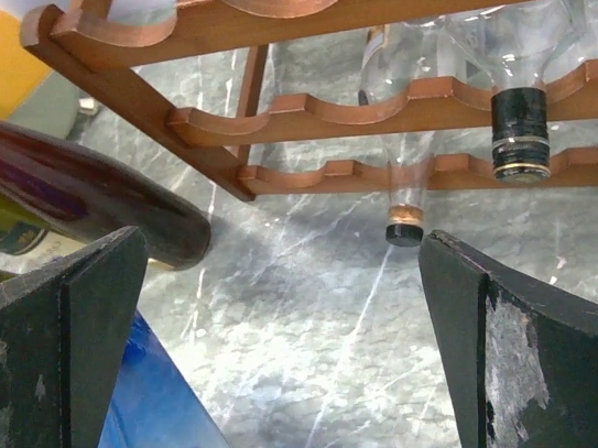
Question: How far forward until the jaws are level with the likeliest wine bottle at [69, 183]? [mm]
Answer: About 142 mm.

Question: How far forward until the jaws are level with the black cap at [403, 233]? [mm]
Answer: About 119 mm.

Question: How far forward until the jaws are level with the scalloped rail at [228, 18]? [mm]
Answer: About 135 mm.

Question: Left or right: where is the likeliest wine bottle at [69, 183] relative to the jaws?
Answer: Going by the photo, left.

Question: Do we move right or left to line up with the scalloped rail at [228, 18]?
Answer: I'm going with left.

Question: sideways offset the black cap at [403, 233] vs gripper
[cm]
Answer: Maybe 8.2 cm to the right.

